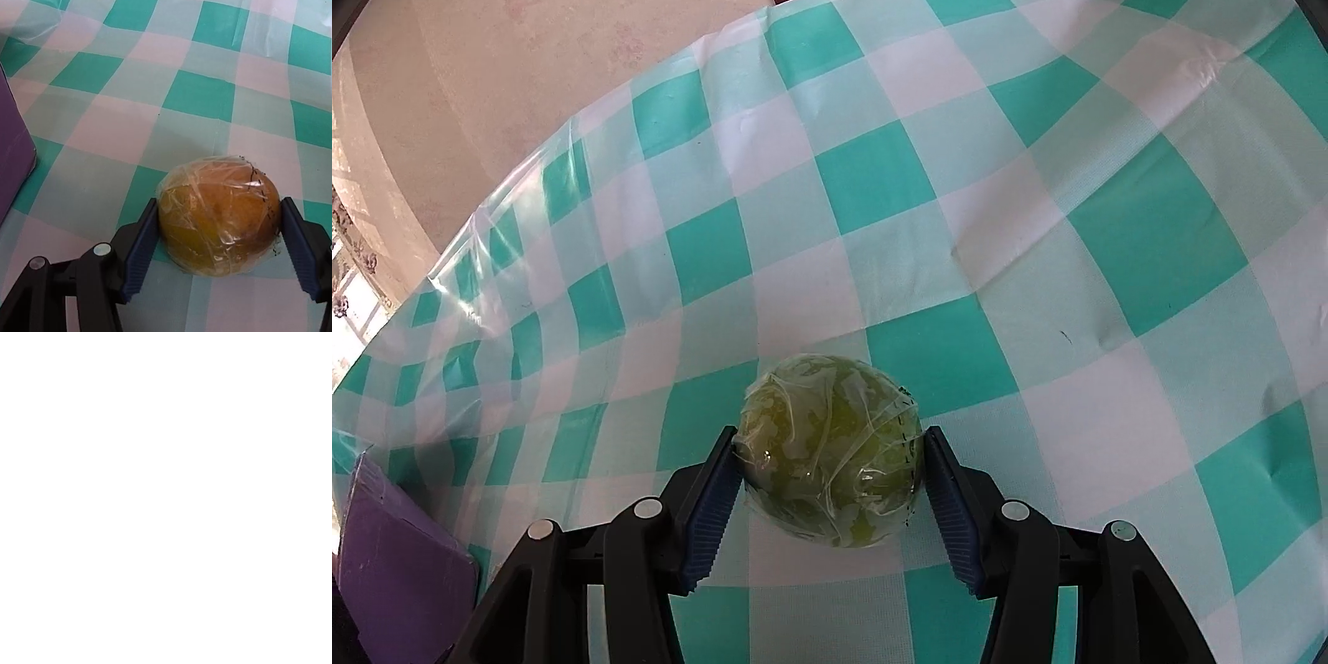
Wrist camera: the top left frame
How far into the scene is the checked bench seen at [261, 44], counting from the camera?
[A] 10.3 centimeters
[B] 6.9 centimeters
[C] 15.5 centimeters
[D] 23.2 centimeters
[D] 23.2 centimeters
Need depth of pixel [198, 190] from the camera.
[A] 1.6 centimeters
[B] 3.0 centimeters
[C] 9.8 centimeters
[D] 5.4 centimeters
[C] 9.8 centimeters
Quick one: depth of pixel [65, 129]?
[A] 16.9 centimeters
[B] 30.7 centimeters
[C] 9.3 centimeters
[A] 16.9 centimeters
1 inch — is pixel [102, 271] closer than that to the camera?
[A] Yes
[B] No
[B] No
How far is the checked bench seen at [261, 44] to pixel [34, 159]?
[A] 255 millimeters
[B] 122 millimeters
[A] 255 millimeters
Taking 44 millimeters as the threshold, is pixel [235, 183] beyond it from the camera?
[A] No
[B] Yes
[B] Yes
